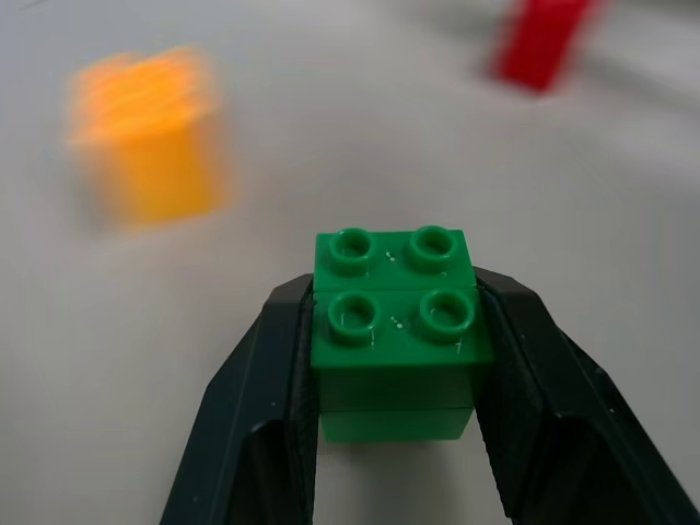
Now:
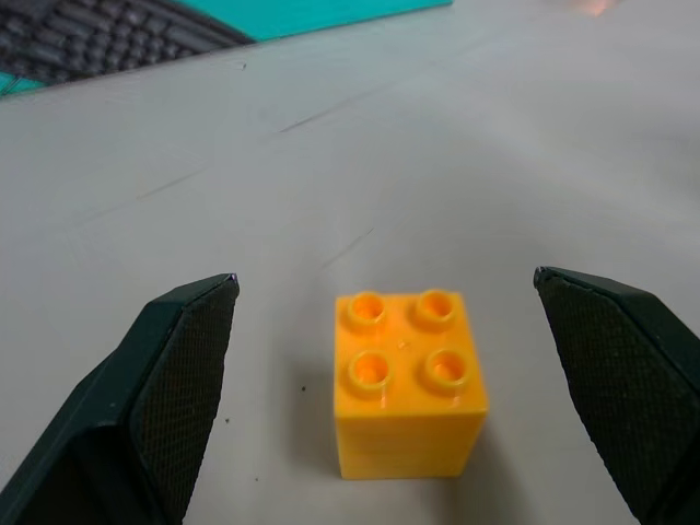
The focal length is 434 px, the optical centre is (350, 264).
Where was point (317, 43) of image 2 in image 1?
out of view
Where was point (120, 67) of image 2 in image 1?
out of view
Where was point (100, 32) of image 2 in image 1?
out of view
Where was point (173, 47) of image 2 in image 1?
out of view
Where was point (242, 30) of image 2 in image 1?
out of view
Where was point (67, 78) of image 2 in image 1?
out of view
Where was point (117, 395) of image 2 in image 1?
on the gripper
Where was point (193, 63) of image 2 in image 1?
out of view
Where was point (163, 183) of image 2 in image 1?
out of view
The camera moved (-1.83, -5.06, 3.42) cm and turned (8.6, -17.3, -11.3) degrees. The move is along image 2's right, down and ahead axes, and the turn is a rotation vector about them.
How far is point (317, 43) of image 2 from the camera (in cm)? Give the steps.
Same point in image 1: out of view, so can't triangulate
Depth ≈ 35.8 cm
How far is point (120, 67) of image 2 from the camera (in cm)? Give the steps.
Same point in image 1: out of view, so can't triangulate
Depth ≈ 31.1 cm
